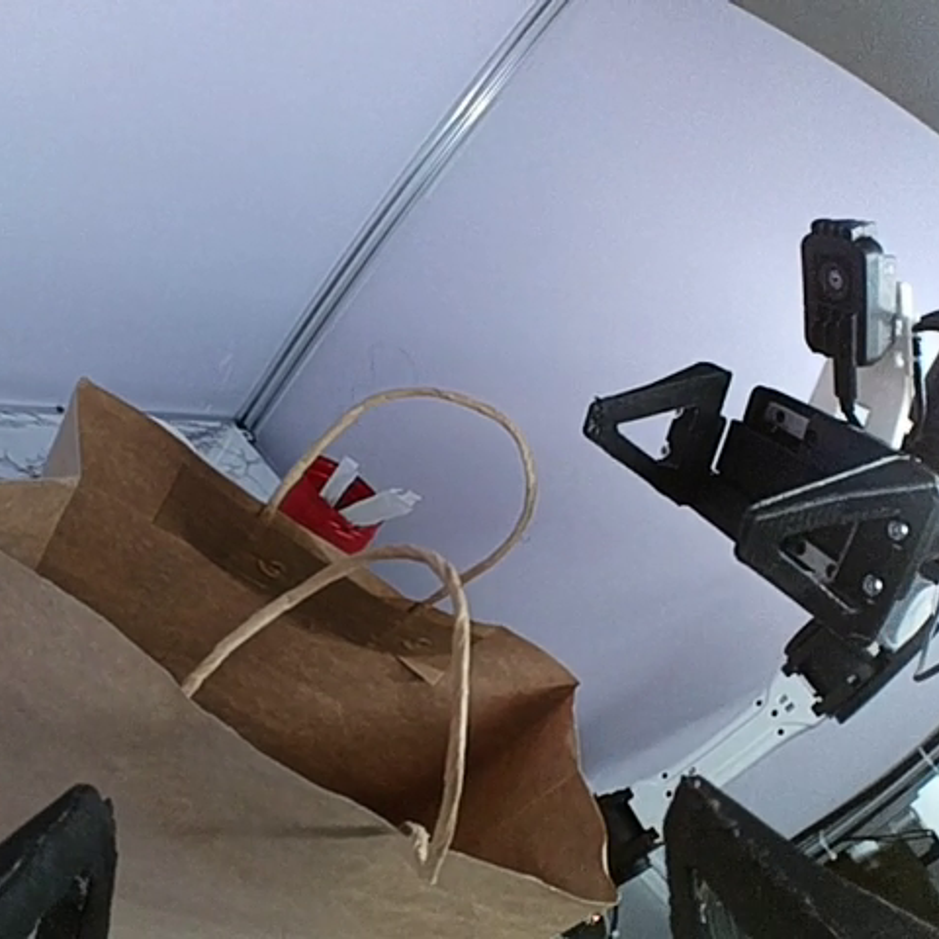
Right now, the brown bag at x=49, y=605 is 11.0 centimeters from the gripper tips.
